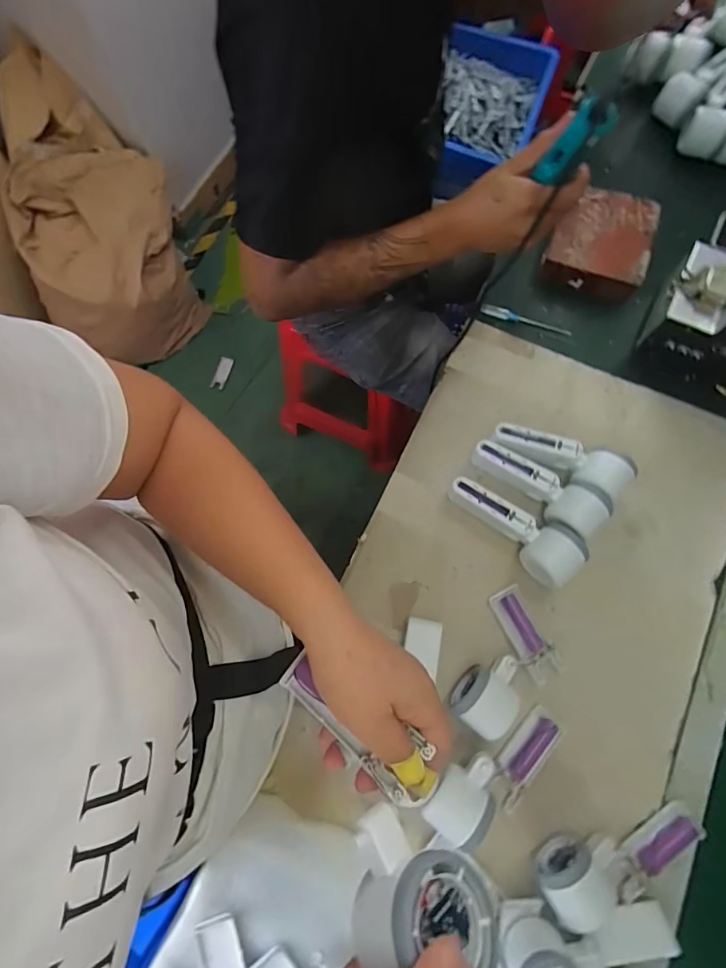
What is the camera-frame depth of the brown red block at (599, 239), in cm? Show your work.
Edge pixels: (616, 191), (584, 297)
Real size across the view ≈ 15.7 cm
Apparent size = √((616 − 584)² + (297 − 191)²) = 111 px
Focal length ≈ 460 px
Depth = focal length × real size ÷ apparent size = 460 × 15.7 ÷ 111 = 65.1 cm
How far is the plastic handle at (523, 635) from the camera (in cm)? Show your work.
Edge pixels: (495, 593), (549, 679)
Real size across the view ≈ 11.4 cm
Apparent size = √((549 − 495)² + (679 − 593)²) = 102 px
Depth = focal length × real size ÷ apparent size = 460 × 11.4 ÷ 102 = 51.4 cm
